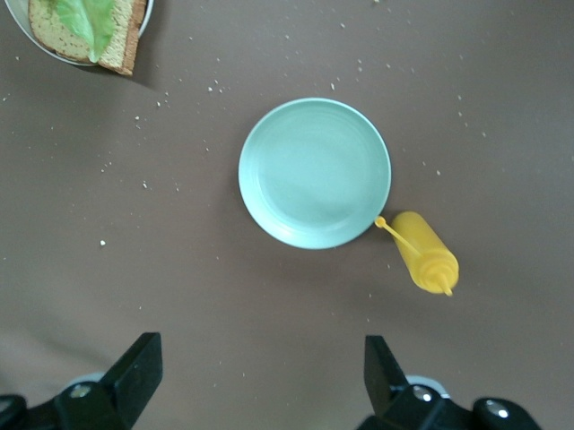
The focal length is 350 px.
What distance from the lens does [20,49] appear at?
1.546ft

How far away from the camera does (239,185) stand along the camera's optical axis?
1.526ft

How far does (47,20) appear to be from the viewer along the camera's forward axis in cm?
42.2

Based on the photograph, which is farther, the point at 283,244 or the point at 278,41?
the point at 283,244

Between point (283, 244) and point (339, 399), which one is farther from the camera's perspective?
point (339, 399)

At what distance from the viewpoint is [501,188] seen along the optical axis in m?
0.46

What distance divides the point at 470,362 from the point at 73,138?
68.8 cm

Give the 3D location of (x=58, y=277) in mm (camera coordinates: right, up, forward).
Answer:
(-385, -101, 573)

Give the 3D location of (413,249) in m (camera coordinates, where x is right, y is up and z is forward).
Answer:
(0.132, -0.035, 0.370)

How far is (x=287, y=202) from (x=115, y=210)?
0.27 metres

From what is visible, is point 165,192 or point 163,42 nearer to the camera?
point 163,42

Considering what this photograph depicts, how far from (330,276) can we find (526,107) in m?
0.34

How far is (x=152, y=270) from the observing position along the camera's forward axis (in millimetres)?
551

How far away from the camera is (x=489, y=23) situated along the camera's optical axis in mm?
403

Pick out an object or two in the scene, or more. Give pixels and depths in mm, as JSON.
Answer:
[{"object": "yellow mustard bottle", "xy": [426, 252], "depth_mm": 351}, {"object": "mint-green plate", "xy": [314, 173], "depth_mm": 471}]

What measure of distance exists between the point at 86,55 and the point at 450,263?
0.48 m

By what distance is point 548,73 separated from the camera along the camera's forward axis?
0.41 metres

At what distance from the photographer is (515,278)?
0.49 m
